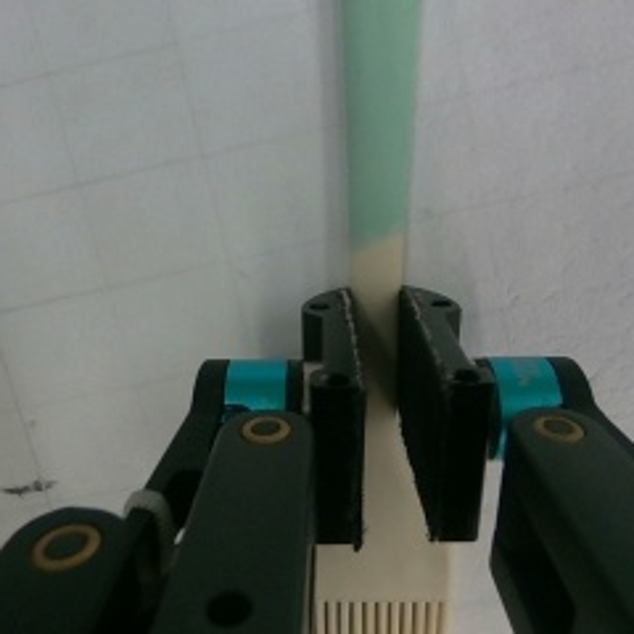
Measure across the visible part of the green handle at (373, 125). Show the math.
True size ≈ 1.2 cm
Edge pixels: (347, 125), (413, 125)
Size in the image = 413 - 347 = 66 px
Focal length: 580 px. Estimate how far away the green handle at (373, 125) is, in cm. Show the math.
Depth = focal length * true size / size in the image = 580 * 1.2 / 66 = 10.5 cm
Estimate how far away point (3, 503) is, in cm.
11.6
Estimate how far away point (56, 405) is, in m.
0.112
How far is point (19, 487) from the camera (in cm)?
11.6
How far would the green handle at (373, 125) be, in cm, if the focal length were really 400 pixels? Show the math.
Depth = focal length * true size / size in the image = 400 * 1.2 / 66 = 7.3 cm
